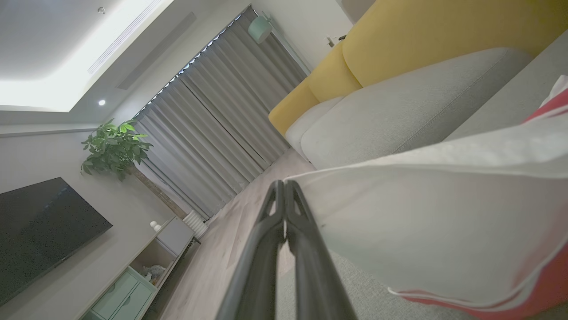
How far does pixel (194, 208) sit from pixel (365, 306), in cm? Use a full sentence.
As the crow flies, pixel (365, 306) to pixel (194, 208) is 389.9 centimeters.
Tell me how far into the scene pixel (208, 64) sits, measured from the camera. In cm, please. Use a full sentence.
Pixel (208, 64) lies at roughly 331.3 centimeters from the camera.
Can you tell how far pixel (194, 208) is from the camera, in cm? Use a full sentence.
Relative to the camera, pixel (194, 208) sits at a depth of 372.2 centimeters.
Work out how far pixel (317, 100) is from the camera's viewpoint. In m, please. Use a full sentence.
In this image, the depth of pixel (317, 100) is roughly 2.656 meters.
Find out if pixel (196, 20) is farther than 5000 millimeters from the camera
no
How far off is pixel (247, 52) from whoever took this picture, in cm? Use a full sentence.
Pixel (247, 52) is at a depth of 332.1 centimeters.
